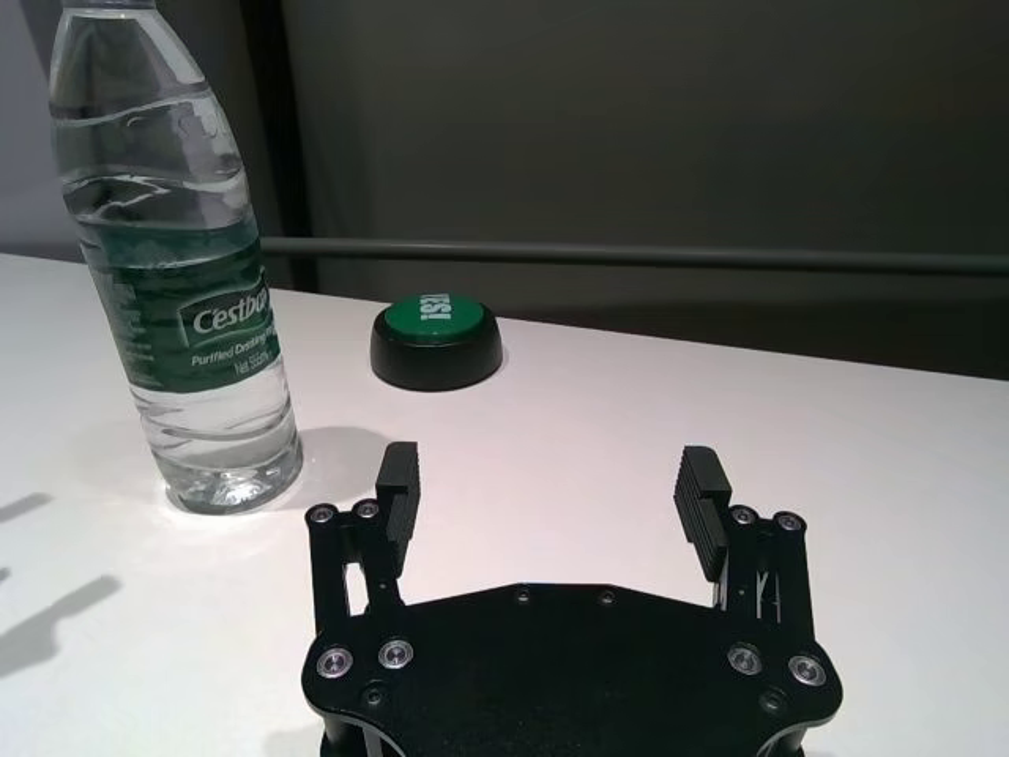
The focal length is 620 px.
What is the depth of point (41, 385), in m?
0.38
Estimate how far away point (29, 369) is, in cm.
39.6
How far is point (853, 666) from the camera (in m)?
0.21
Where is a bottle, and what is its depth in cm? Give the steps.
Position in the image: (155, 190)
Endpoints: (93, 276), (254, 222)
Apparent span = √((254 - 93)² + (276 - 222)²) = 170 px
Real span ≈ 5.9 cm
Depth = focal length × real span / apparent span = 620 × 5.9 / 170 = 21.5 cm
